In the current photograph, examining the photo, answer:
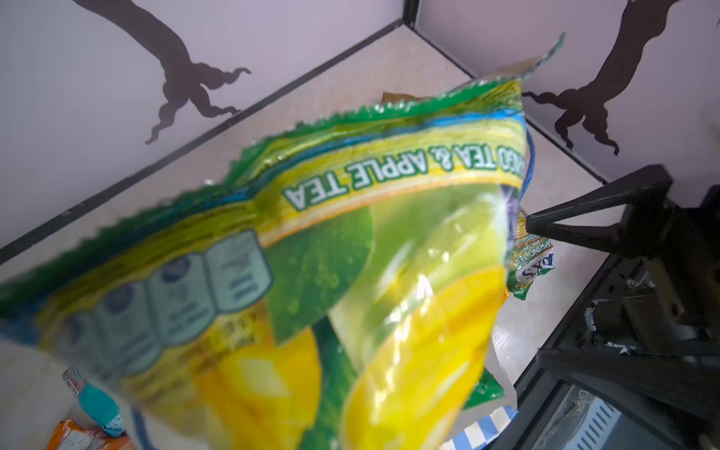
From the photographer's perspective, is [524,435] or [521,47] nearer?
[524,435]

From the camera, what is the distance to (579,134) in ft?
1.928

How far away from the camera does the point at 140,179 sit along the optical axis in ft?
1.710

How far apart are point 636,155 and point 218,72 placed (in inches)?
34.97

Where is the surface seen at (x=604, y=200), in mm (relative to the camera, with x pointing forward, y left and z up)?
(169, -161, 9)

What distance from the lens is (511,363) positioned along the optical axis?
0.411m

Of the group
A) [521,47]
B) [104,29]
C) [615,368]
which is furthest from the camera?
[521,47]

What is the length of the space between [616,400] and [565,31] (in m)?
0.632

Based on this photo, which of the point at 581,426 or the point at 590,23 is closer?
the point at 581,426

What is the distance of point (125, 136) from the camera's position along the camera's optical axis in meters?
0.481

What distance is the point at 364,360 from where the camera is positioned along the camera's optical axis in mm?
63

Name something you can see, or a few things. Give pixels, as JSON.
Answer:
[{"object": "green-and-yellow tea packet", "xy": [351, 253]}]

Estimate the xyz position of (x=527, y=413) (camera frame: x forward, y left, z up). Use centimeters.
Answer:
(38.7, -25.1, -28.7)

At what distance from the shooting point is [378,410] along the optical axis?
6.0 cm

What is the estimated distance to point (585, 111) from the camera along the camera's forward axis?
552mm

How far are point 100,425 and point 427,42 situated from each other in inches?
37.55

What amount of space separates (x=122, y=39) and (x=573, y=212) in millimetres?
628

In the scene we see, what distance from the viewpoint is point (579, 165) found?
55.0 centimetres
